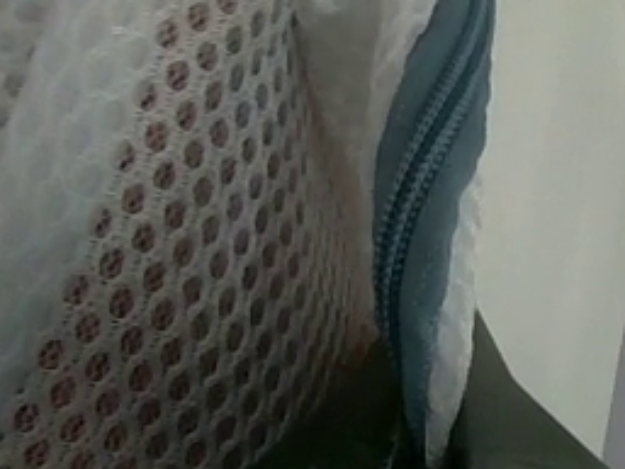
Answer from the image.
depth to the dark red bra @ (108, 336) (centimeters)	11.6
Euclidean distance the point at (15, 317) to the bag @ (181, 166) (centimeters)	2.5
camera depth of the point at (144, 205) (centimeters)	11.5
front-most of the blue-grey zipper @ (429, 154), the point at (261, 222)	blue-grey zipper @ (429, 154)
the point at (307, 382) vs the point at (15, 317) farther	point at (307, 382)
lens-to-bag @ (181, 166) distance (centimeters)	11.7
